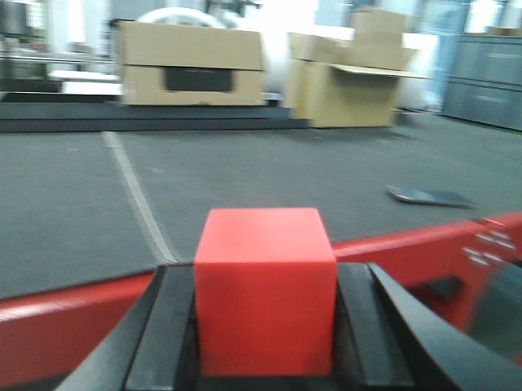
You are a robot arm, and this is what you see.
Q: From the camera's viewpoint, would 'go right of the phone' be a good hint for finding the magnetic block at pixel x=265, y=269?
A: no
Q: Copying the photo's arrangement of the phone and the magnetic block at pixel x=265, y=269 onto a shelf, which side would the phone occupy, right or left?
A: right
Q: Would the phone need a longer hook than the magnetic block at pixel x=265, y=269 to pull it in to the camera?
A: yes
Q: If the image is split into two equal columns numbered 0 and 1 from the right, which holds the brown cardboard box at pixel x=174, y=64, column 1 or column 0?
A: column 1
Q: If the photo were rotated 360 degrees, which side would the brown cardboard box at pixel x=174, y=64 end up on, left or right?
A: left
